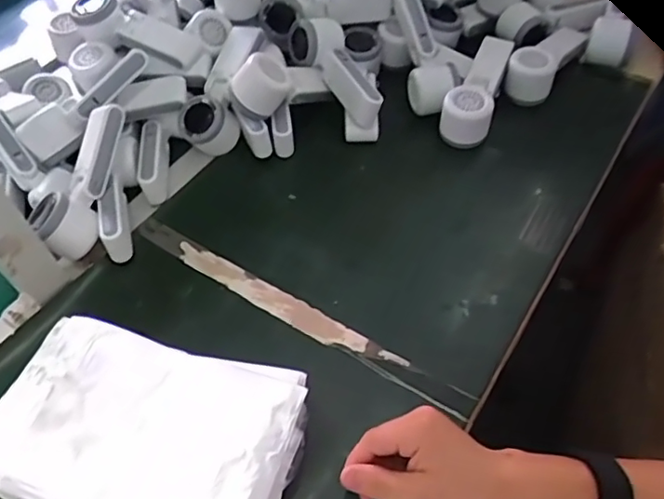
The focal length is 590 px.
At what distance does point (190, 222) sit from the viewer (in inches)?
28.80

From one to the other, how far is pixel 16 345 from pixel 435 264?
458mm

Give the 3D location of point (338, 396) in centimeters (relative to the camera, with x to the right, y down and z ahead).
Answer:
(0.5, 13.3, 53.1)

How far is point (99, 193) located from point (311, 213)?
9.45 inches

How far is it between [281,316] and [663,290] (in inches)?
19.70

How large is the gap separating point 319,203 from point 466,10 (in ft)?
1.155

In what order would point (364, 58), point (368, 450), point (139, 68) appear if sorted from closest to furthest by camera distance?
1. point (368, 450)
2. point (139, 68)
3. point (364, 58)

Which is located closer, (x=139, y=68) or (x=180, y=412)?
(x=180, y=412)

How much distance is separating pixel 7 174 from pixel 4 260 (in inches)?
7.03

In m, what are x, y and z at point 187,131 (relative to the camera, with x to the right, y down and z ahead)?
(-0.170, -0.138, 0.689)

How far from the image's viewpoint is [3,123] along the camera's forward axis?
647 millimetres

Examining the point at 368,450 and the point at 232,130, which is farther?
the point at 232,130

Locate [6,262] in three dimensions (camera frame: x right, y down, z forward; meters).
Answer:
(-0.295, 0.011, 0.533)

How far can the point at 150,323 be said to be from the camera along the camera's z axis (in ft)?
1.930

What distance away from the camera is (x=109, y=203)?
622 mm

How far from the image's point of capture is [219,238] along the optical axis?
2.420 ft

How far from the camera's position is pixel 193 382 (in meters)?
0.490

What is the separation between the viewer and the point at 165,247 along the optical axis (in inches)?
25.09

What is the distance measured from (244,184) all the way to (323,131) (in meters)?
0.115

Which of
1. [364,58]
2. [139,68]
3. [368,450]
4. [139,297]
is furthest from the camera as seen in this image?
[364,58]

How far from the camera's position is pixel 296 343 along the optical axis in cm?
56.4

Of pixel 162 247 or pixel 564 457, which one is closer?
pixel 564 457

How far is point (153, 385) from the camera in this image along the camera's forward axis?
1.599 feet
